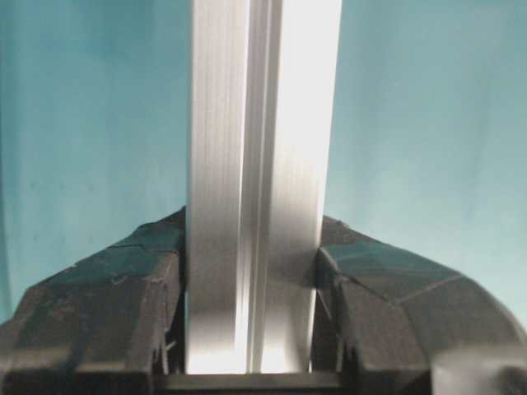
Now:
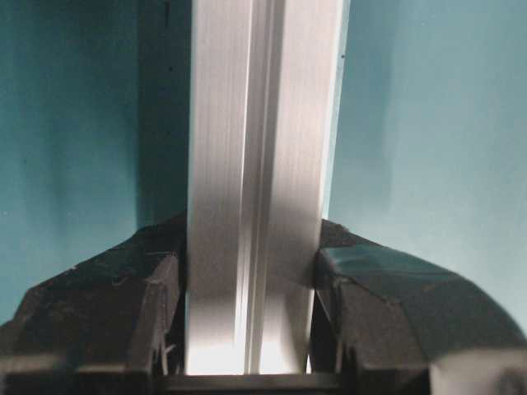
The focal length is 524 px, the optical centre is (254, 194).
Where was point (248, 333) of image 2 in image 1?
moved
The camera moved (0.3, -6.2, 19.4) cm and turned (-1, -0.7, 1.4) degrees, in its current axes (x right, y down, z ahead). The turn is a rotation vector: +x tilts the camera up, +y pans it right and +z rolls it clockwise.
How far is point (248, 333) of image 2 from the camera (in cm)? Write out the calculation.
In image 1: it moved, so can't triangulate
Depth ≈ 12.4 cm
